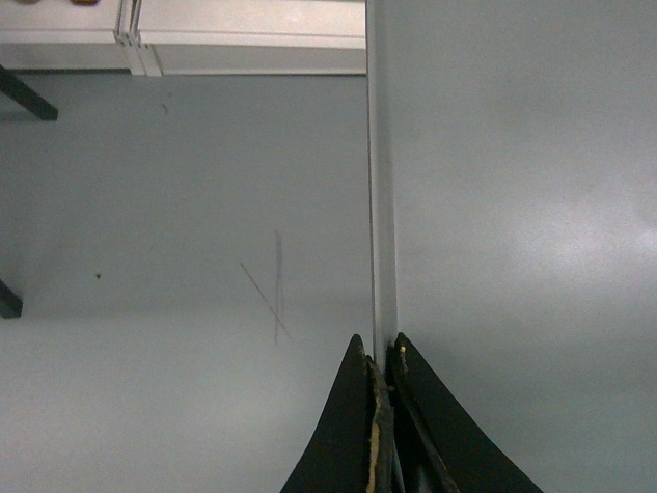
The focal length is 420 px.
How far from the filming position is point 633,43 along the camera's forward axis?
142mm

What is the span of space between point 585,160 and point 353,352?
0.294 ft

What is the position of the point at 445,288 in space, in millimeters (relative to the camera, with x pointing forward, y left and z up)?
(108, -30, -11)

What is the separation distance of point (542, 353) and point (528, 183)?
0.154 feet

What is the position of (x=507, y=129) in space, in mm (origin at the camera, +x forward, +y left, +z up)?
(121, -52, 34)

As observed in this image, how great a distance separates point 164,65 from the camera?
118.7 cm

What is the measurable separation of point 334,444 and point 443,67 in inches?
4.31

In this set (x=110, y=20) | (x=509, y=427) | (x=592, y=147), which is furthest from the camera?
(x=110, y=20)

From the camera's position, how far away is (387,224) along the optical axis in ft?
0.352

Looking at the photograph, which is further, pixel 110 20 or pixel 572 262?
pixel 110 20

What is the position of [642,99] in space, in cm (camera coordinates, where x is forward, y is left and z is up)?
(13.3, -10.2, 4.8)

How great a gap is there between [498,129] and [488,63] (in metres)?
0.022

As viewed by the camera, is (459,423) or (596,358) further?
(596,358)

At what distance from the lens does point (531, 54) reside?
5.05 inches

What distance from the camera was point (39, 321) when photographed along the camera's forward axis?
92.4 centimetres

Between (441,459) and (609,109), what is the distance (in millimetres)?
118

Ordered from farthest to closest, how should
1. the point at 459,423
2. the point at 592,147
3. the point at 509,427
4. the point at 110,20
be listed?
the point at 110,20
the point at 592,147
the point at 509,427
the point at 459,423

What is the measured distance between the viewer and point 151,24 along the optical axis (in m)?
1.092

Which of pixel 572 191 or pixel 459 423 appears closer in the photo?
pixel 459 423

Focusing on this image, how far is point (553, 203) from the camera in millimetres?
115

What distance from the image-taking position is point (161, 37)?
3.593 feet

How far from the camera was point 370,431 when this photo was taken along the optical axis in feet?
0.233

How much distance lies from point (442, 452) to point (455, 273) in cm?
5.4
